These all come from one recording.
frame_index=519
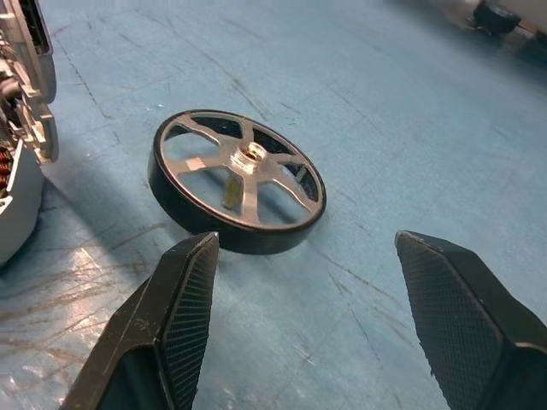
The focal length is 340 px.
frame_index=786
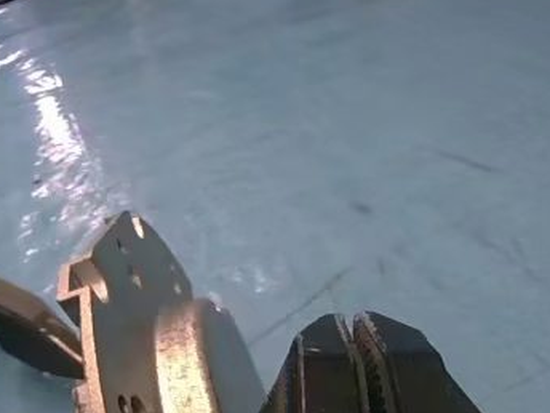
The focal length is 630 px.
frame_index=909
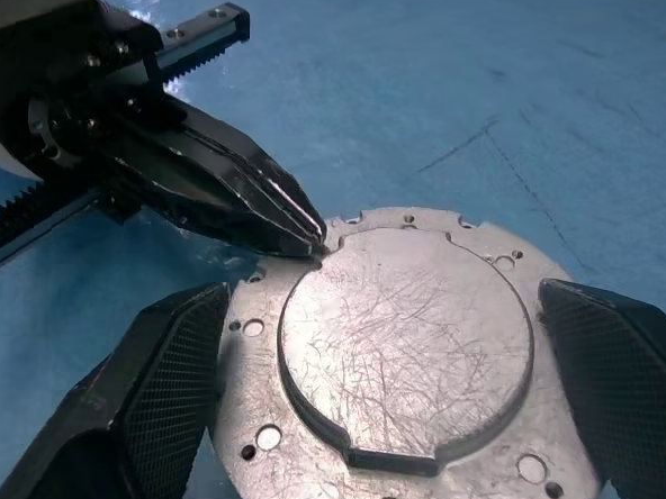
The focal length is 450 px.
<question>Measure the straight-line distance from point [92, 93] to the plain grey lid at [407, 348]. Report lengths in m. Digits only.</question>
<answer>0.103</answer>
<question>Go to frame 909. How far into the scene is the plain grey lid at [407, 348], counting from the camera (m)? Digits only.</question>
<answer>0.092</answer>
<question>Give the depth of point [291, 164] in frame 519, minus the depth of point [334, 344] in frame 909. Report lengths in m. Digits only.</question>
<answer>0.080</answer>
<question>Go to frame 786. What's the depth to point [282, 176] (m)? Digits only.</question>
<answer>0.329</answer>
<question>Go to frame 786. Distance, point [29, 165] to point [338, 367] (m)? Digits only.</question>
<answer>0.339</answer>
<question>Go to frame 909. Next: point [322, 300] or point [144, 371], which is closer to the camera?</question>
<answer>point [144, 371]</answer>
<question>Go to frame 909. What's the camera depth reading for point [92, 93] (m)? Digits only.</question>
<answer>0.116</answer>
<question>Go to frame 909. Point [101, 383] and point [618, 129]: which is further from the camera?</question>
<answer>point [618, 129]</answer>
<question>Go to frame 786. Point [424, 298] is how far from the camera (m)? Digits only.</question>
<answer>0.246</answer>
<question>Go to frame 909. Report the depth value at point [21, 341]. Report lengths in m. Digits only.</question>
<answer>0.147</answer>
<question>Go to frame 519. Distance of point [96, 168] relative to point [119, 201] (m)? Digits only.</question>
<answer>0.025</answer>
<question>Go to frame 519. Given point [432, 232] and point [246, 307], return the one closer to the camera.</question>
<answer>point [246, 307]</answer>
